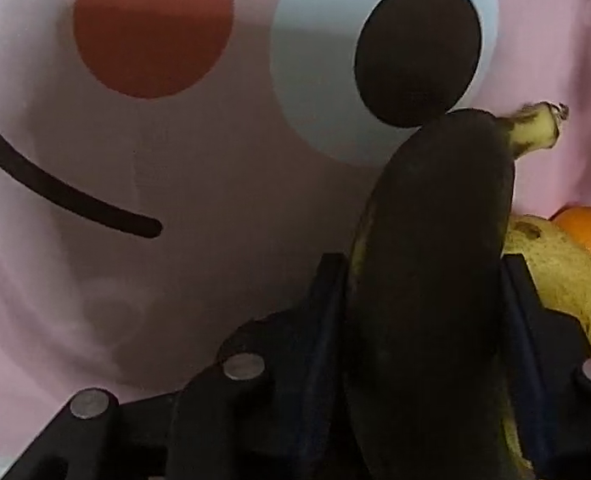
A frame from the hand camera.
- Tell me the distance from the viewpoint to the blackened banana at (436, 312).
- 104 mm.
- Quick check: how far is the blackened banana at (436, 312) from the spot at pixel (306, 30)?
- 67 mm.
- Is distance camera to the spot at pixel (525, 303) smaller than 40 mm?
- Nope.
